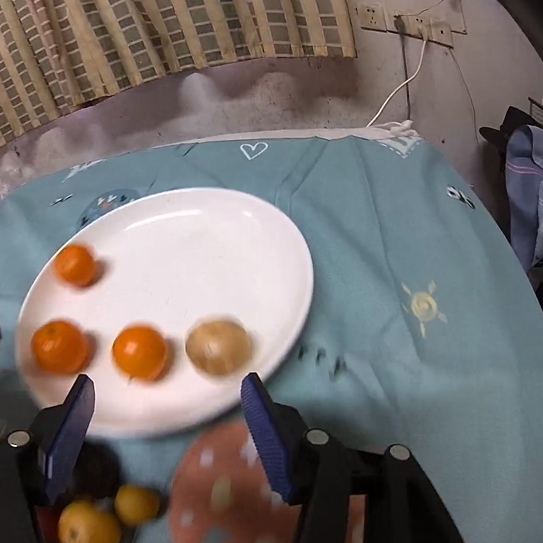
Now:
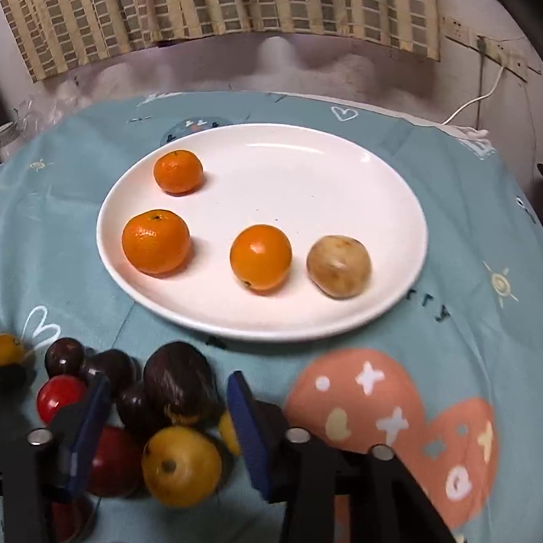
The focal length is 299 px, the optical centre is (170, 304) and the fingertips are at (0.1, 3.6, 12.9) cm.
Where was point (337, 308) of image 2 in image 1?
[215, 387]
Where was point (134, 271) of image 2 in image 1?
[45, 376]
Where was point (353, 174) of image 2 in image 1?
[238, 233]
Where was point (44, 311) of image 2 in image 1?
out of view
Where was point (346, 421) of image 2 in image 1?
[230, 491]
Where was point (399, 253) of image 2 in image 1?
[283, 314]
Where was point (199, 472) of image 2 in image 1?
[95, 538]
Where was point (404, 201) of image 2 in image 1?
[290, 252]
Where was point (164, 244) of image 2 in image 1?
[62, 352]
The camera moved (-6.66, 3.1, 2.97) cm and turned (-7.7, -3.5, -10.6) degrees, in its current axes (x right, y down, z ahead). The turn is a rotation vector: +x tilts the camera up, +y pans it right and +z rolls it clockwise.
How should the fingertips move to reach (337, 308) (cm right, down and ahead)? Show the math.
Match in image 1: (215, 387)
Lens distortion: too large to triangulate
Depth by eye ≈ 15.6 cm
Right of the camera ≈ 9.8 cm
Down from the camera ≈ 0.2 cm
From the fingertips = (right, down, depth) - fingertips = (9.8, 0.2, 15.6) - (0.1, 3.6, 12.9) = (9.7, -3.4, 2.7) cm
Is that point where the fingertips would close? no
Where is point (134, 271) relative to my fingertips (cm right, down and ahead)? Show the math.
Match in image 1: (45, 376)
Lens distortion: too large to triangulate
Depth by eye ≈ 20.0 cm
Right of the camera = (x - centre x) · depth / focal length = (134 - 170) · 20.0 / 299 = -2.4 cm
Down from the camera = (y - centre y) · depth / focal length = (271 - 304) · 20.0 / 299 = -2.2 cm
From the fingertips = (right, down, depth) - fingertips = (-2.4, -2.2, 20.0) - (0.1, 3.6, 12.9) = (-2.5, -5.8, 7.1) cm
Is that point where the fingertips would close? no
